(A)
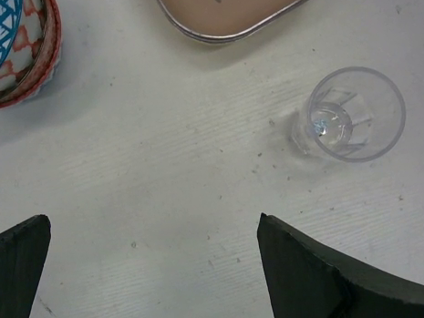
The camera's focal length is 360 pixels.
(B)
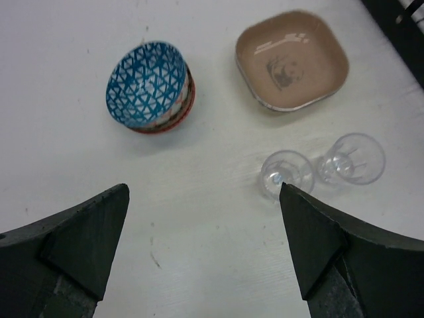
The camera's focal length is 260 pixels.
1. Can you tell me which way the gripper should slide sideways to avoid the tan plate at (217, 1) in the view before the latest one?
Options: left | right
left
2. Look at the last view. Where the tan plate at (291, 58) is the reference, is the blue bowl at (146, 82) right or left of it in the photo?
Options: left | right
left
